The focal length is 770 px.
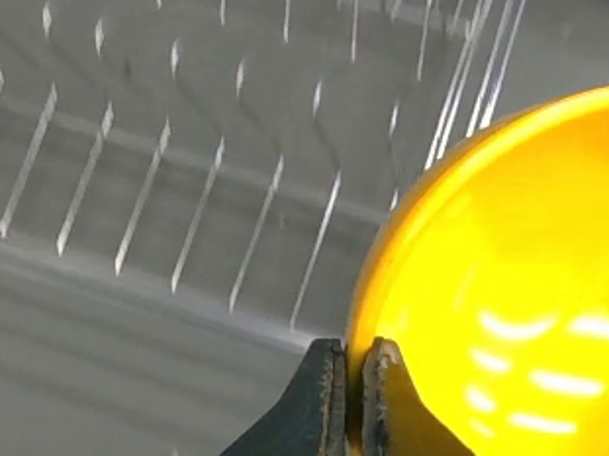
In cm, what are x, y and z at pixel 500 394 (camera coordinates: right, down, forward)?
(4.9, 4.1, 18.6)

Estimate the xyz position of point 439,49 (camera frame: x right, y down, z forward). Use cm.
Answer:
(7.4, -9.7, 41.7)

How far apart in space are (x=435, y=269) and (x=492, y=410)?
0.040 m

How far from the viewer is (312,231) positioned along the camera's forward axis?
0.396 meters

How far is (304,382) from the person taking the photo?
118mm

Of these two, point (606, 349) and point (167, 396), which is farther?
point (167, 396)

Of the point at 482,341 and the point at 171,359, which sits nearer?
the point at 482,341

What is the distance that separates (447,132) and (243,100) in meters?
0.110

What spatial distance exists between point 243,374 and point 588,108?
276 mm

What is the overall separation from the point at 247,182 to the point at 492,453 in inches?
9.75

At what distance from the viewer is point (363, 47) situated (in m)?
0.419

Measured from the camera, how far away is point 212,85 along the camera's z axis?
0.418m

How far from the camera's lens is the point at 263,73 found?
41.8 cm

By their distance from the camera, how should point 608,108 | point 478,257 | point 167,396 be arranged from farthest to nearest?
1. point 167,396
2. point 478,257
3. point 608,108

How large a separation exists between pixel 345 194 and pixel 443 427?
30.6 centimetres

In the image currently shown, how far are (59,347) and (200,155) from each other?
0.398ft

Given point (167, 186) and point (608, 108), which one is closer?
point (608, 108)

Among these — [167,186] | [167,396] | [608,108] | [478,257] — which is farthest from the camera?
[167,186]

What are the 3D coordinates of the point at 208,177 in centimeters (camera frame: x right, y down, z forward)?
(-5.0, -2.6, 40.4)

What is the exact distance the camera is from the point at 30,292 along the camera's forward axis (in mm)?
397

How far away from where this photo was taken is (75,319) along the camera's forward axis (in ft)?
1.286

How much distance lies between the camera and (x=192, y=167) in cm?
40.8

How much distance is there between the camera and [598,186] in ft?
0.556
